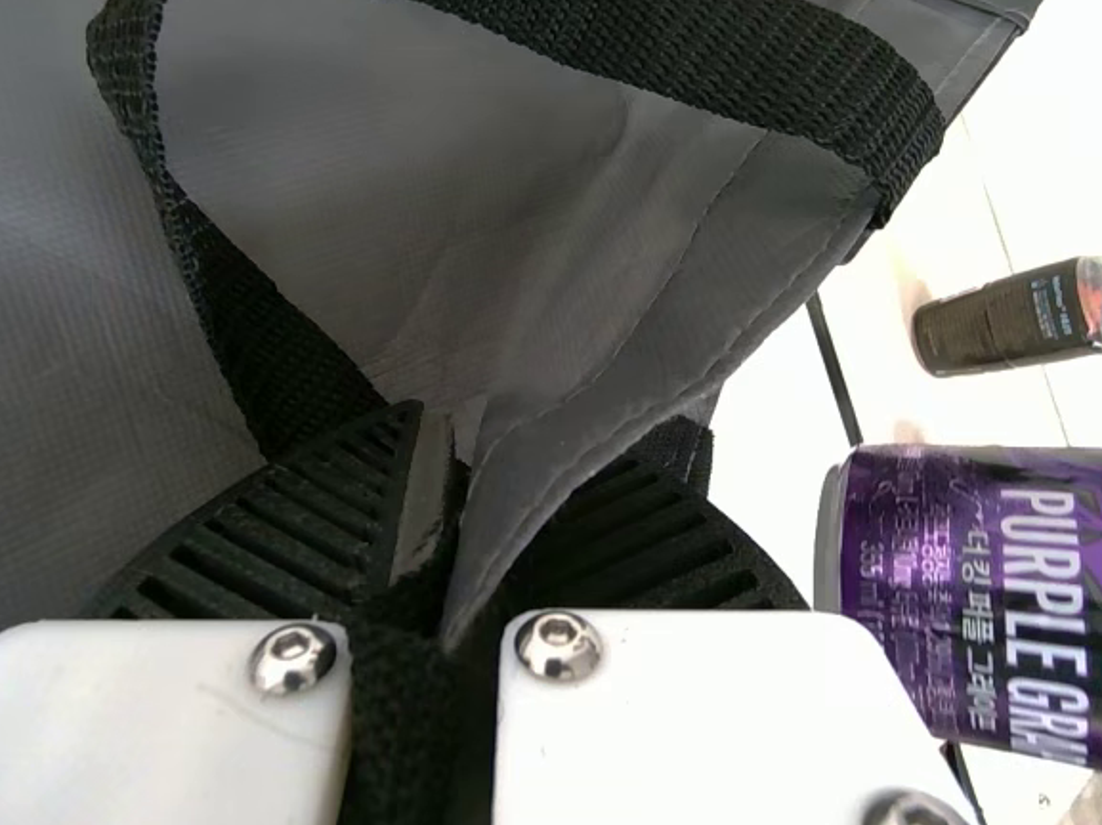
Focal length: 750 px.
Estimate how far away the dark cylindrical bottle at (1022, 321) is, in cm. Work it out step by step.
Real span ≈ 6.1 cm
Opposite edges: (1014, 275), (1031, 363)
Span in pixels = √((1031 − 1014)² + (363 − 275)²) = 90 px
Distance from the camera = focal length × real span ÷ span in pixels = 750 × 6.1 ÷ 90 = 50.8 cm
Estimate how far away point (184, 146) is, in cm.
19.3
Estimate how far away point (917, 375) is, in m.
0.56
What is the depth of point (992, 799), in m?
0.48
